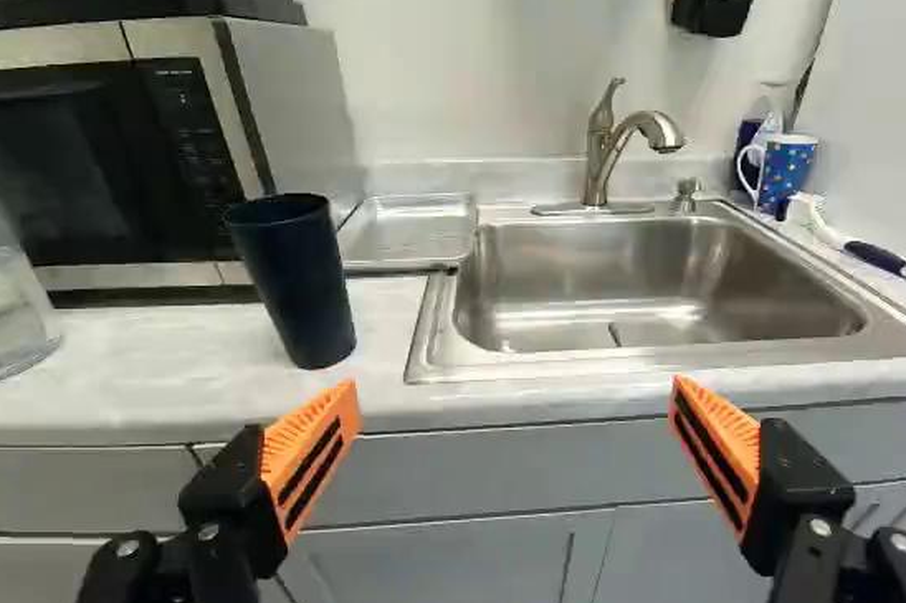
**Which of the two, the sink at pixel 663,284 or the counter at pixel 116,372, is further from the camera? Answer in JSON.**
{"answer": "sink"}

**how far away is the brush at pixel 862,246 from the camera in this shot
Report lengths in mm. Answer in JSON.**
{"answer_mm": 618}

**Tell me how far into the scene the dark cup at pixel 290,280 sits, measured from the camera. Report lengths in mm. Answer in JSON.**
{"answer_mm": 362}

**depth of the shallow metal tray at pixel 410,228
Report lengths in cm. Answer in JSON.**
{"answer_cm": 74.7}

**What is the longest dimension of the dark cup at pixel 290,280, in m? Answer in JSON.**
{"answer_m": 0.181}

